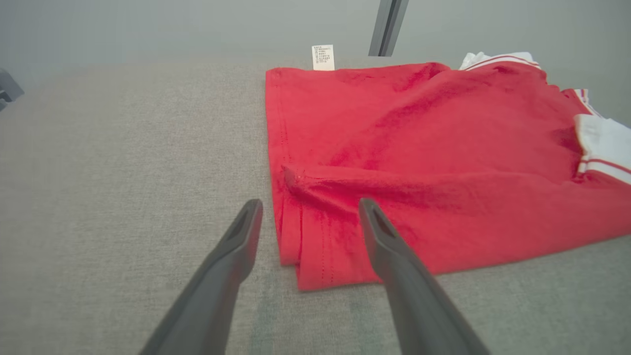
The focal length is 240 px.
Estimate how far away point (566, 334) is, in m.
0.143
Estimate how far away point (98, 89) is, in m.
0.266
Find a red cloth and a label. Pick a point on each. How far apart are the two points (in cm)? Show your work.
Red cloth: pixel (445, 142), depth ≈ 21.4 cm
Label: pixel (321, 51), depth ≈ 28.4 cm
Offset in the image plane ≈ 16.4 cm
Depth offset = 28.4 - 21.4 = 7.0 cm
Straight-line distance = √(offset in the image plane² + depth offset²) = √(16.4² + 7.0²) = 17.8 cm
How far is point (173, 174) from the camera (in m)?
0.188
